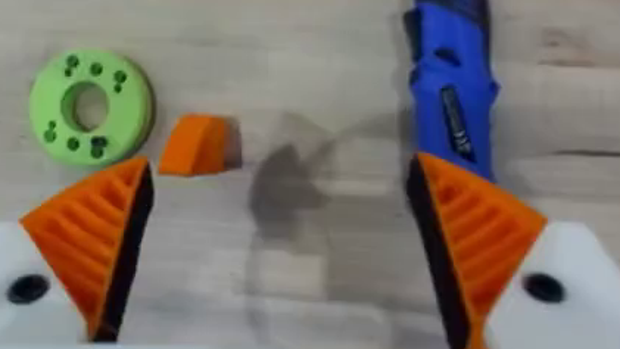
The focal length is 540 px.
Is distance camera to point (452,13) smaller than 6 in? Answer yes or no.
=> no
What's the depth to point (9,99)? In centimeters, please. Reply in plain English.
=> The distance between the lens and point (9,99) is 39.7 cm.
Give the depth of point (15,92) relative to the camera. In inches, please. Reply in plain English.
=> Point (15,92) sits 15.6 in from the camera.
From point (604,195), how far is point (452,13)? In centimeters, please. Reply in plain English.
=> Point (452,13) lies at a distance from point (604,195) of about 15.9 cm.
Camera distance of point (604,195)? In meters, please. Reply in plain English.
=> The z-distance from the camera to point (604,195) is 0.372 m.
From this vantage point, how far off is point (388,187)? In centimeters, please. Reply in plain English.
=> The camera is separated from point (388,187) by 38.1 cm.
